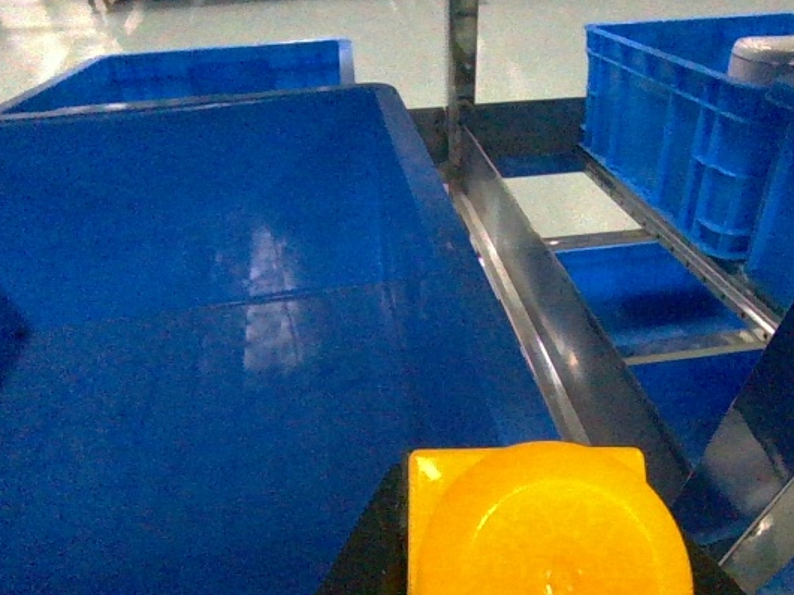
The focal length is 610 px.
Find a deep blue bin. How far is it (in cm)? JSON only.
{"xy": [305, 63], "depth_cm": 81.0}
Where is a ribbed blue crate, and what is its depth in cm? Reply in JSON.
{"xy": [684, 130], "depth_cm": 61.6}
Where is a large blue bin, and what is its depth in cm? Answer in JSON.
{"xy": [208, 346], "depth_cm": 46.8}
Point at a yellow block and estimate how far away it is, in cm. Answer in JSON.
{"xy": [551, 586], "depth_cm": 6.2}
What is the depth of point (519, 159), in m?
0.921
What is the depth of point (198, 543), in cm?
34.1
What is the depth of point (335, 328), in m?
0.479
